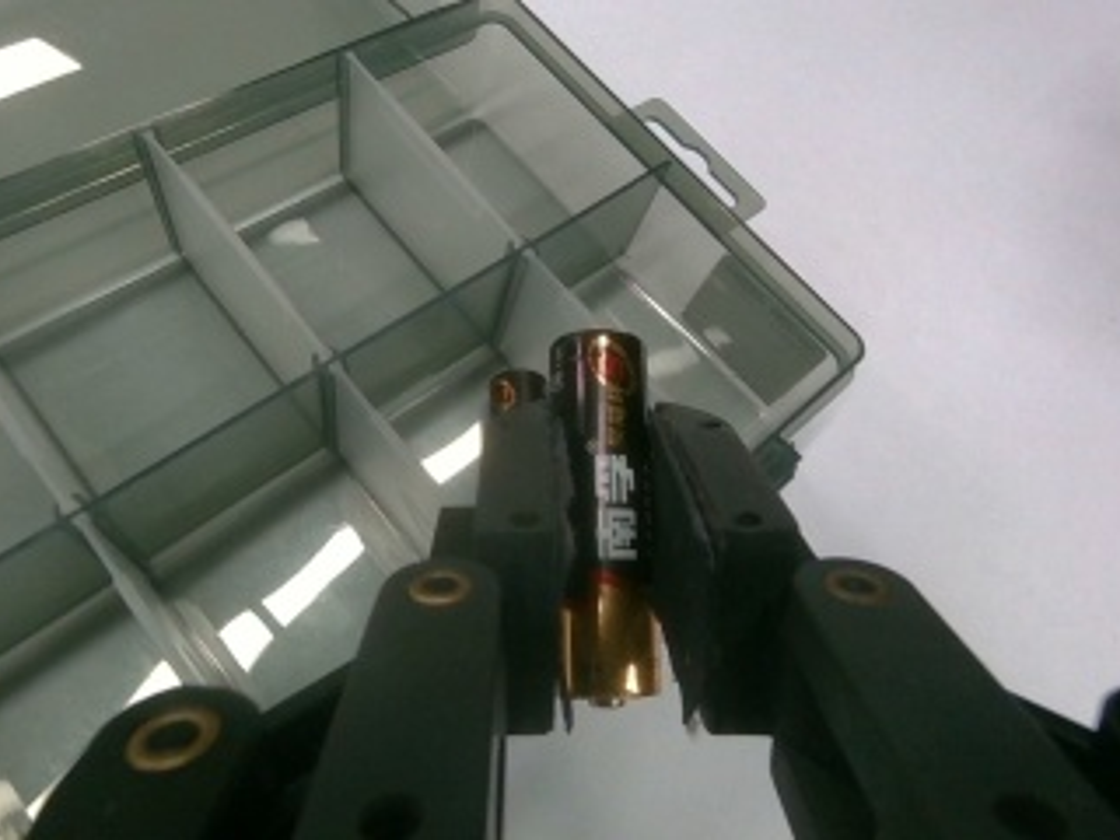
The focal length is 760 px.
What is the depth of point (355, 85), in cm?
17.4
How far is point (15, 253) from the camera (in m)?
0.177
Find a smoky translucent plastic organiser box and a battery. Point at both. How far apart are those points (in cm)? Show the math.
Smoky translucent plastic organiser box: pixel (145, 362), depth ≈ 17.4 cm
Battery: pixel (596, 362), depth ≈ 10.9 cm
Difference in the image plane ≈ 9.8 cm
Depth difference = 17.4 − 10.9 = 6.5 cm
Distance = √(difference in the image plane² + depth difference²) = √(9.8² + 6.5²) = 11.8 cm
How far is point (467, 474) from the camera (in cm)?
18.0
